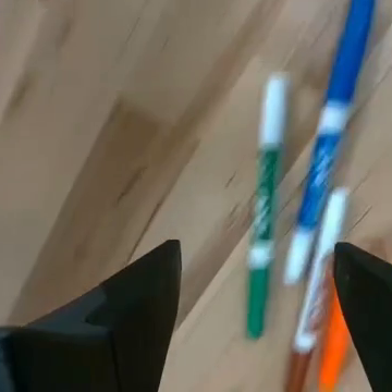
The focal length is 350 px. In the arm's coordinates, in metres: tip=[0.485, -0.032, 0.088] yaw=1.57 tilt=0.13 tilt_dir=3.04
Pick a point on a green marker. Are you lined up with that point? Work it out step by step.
Green marker: pixel (261, 207)
Spot straight below the gripper: (252, 210)
Error right in the picture ≈ 0.004 m
Error up in the picture ≈ 0.002 m
Picture right, in the arm's axes = (cos(yaw), sin(yaw)) = (cos(1.57), sin(1.57)) = (0.001, 1.000)
Picture up, in the arm's axes = (-sin(yaw), cos(yaw)) = (-1.000, 0.001)
Move = error right × picture right + error up × picture up = 0.004 × (0.001, 1.000) + 0.002 × (-1.000, 0.001) = (-0.002, 0.004) m
New position = tip + move = (0.485, -0.032) + (-0.002, 0.004) = (0.483, -0.028) m
Length of the move = √((-0.002)² + 0.004²) = 0.004 m
Lined up (within 0.02 m)? 0.004 < 0.02, so yes
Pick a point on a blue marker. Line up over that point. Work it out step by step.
Blue marker: pixel (333, 109)
Spot straight below the gripper: (252, 210)
Error right in the picture ≈ 0.034 m
Error up in the picture ≈ 0.047 m
Picture right, in the arm's axes = (cos(yaw), sin(yaw)) = (cos(1.57), sin(1.57)) = (0.001, 1.000)
Picture up, in the arm's axes = (-sin(yaw), cos(yaw)) = (-1.000, 0.001)
Move = error right × picture right + error up × picture up = 0.034 × (0.001, 1.000) + 0.047 × (-1.000, 0.001) = (-0.047, 0.034) m
New position = tip + move = (0.485, -0.032) + (-0.047, 0.034) = (0.438, 0.002) m
Length of the move = √((-0.047)² + 0.034²) = 0.058 m
Already lined up (within 0.02 m)? 0.058 ≥ 0.02, so no
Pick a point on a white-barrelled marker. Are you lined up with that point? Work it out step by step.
White-barrelled marker: pixel (317, 276)
Spot straight below the gripper: (252, 210)
Error right in the picture ≈ 0.034 m
Error up in the picture ≈ -0.036 m
Picture right, in the arm's axes = (cos(yaw), sin(yaw)) = (cos(1.57), sin(1.57)) = (0.001, 1.000)
Picture up, in the arm's axes = (-sin(yaw), cos(yaw)) = (-1.000, 0.001)
Move = error right × picture right + error up × picture up = 0.034 × (0.001, 1.000) + (-0.036) × (-1.000, 0.001) = (0.036, 0.034) m
New position = tip + move = (0.485, -0.032) + (0.036, 0.034) = (0.521, 0.002) m
Length of the move = √(0.036² + 0.034²) = 0.050 m
Lined up (within 0.02 m)? 0.050 ≥ 0.02, so no
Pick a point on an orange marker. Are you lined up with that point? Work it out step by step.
Orange marker: pixel (330, 351)
Spot straight below the gripper: (252, 210)
Error right in the picture ≈ 0.044 m
Error up in the picture ≈ -0.083 m
Picture right, in the arm's axes = (cos(yaw), sin(yaw)) = (cos(1.57), sin(1.57)) = (0.001, 1.000)
Picture up, in the arm's axes = (-sin(yaw), cos(yaw)) = (-1.000, 0.001)
Move = error right × picture right + error up × picture up = 0.044 × (0.001, 1.000) + (-0.083) × (-1.000, 0.001) = (0.083, 0.044) m
New position = tip + move = (0.485, -0.032) + (0.083, 0.044) = (0.568, 0.012) m
Length of the move = √(0.083² + 0.044²) = 0.094 m
Lined up (within 0.02 m)? 0.094 ≥ 0.02, so no
